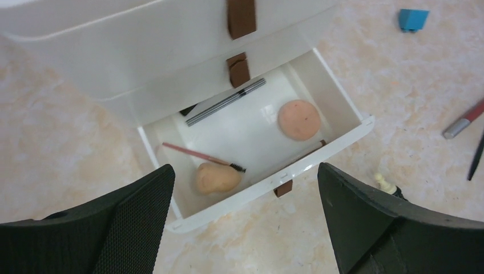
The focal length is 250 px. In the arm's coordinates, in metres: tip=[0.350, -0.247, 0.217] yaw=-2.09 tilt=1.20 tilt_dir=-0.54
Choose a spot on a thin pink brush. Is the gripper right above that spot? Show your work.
Thin pink brush: at (197, 154)
Where the gripper would land: (239, 192)
Gap right in the image ≈ -0.056 m
Gap up in the image ≈ 0.056 m
Image right, in the arm's axes = (cos(yaw), sin(yaw)) = (cos(-2.09), sin(-2.09)) = (-0.496, -0.868)
Image up, in the arm's axes = (-sin(yaw), cos(yaw)) = (0.868, -0.496)
Move = gap right × image right + gap up × image up = -0.056 × (-0.496, -0.868) + 0.056 × (0.868, -0.496) = (0.076, 0.021) m
Target = tip + move = (0.350, -0.247) + (0.076, 0.021) = (0.426, -0.226) m
Distance to move = √(0.076² + 0.021²) = 0.079 m
Lined up (within 0.02 m)? 0.079 ≥ 0.02, so no
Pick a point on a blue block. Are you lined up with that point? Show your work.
Blue block: at (413, 18)
Where the gripper would land: (239, 192)
Gap right in the image ≈ 0.289 m
Gap up in the image ≈ 0.293 m
Image right, in the arm's axes = (cos(yaw), sin(yaw)) = (cos(-2.09), sin(-2.09)) = (-0.496, -0.868)
Image up, in the arm's axes = (-sin(yaw), cos(yaw)) = (0.868, -0.496)
Move = gap right × image right + gap up × image up = 0.289 × (-0.496, -0.868) + 0.293 × (0.868, -0.496) = (0.111, -0.396) m
Target = tip + move = (0.350, -0.247) + (0.111, -0.396) = (0.461, -0.643) m
Distance to move = √(0.111² + (-0.396)²) = 0.411 m
Lined up (within 0.02 m)? 0.411 ≥ 0.02, so no
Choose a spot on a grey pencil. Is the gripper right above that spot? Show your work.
Grey pencil: at (225, 102)
Where the gripper would land: (239, 192)
Gap right in the image ≈ -0.019 m
Gap up in the image ≈ 0.131 m
Image right, in the arm's axes = (cos(yaw), sin(yaw)) = (cos(-2.09), sin(-2.09)) = (-0.496, -0.868)
Image up, in the arm's axes = (-sin(yaw), cos(yaw)) = (0.868, -0.496)
Move = gap right × image right + gap up × image up = -0.019 × (-0.496, -0.868) + 0.131 × (0.868, -0.496) = (0.123, -0.048) m
Target = tip + move = (0.350, -0.247) + (0.123, -0.048) = (0.473, -0.295) m
Distance to move = √(0.123² + (-0.048)²) = 0.132 m
Lined up (within 0.02 m)? 0.132 ≥ 0.02, so no
